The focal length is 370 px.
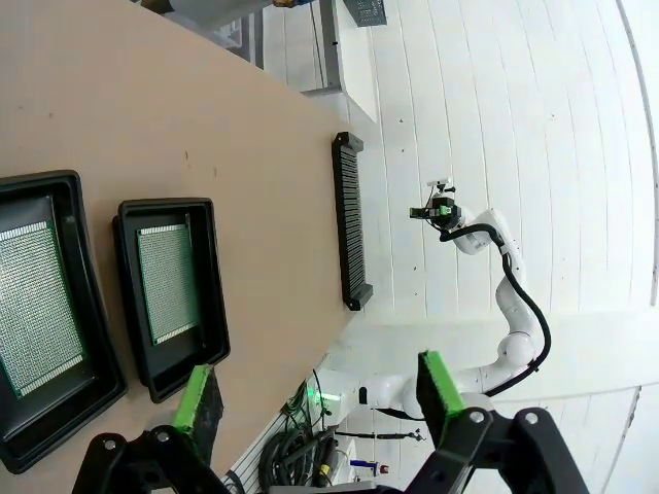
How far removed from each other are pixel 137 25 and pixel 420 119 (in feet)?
6.347

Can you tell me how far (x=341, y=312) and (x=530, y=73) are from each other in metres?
1.813

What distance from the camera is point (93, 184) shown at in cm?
28.0

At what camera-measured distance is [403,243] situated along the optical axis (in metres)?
2.167

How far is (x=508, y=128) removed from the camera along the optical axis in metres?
1.865

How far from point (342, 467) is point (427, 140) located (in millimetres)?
1730

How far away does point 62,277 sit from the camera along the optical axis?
247 millimetres

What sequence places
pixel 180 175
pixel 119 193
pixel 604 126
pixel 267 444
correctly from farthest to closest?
pixel 604 126 → pixel 267 444 → pixel 180 175 → pixel 119 193

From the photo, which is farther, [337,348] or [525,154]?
[337,348]

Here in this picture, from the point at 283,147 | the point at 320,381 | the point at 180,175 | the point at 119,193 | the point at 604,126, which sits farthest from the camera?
the point at 604,126

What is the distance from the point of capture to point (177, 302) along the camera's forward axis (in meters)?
0.389

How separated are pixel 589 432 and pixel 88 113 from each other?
294.3 centimetres

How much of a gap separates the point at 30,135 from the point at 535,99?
7.395 feet

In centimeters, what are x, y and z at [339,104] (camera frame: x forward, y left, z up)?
(212.7, -7.3, 88.3)

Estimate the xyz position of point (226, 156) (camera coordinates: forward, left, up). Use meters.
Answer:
(0.490, 0.139, 0.130)

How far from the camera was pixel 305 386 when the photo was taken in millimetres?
1072

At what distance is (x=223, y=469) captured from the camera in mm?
437

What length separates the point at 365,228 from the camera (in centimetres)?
222.9

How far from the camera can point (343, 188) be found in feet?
3.164

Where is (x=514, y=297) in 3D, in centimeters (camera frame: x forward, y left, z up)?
(89.6, -49.6, -12.5)

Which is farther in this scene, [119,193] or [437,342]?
[437,342]

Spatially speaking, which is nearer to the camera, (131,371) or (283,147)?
(131,371)

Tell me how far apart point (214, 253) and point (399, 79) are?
6.478 feet
